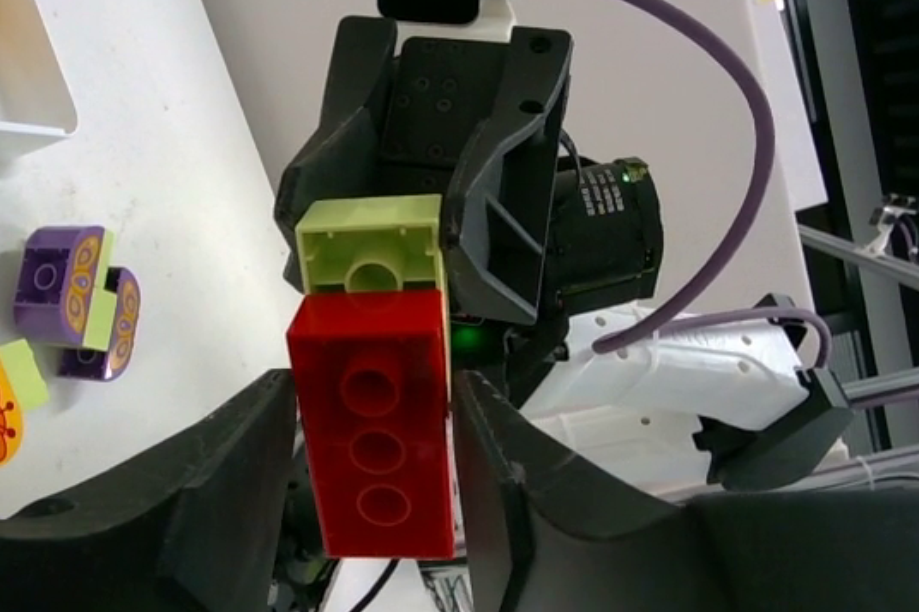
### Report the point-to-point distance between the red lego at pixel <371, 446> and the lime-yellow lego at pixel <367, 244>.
Around 44 mm

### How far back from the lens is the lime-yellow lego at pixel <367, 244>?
Around 149 mm

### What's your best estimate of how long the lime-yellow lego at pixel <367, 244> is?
Around 30 mm

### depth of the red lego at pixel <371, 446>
Around 145 mm

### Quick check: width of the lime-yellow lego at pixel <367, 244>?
Around 22 mm

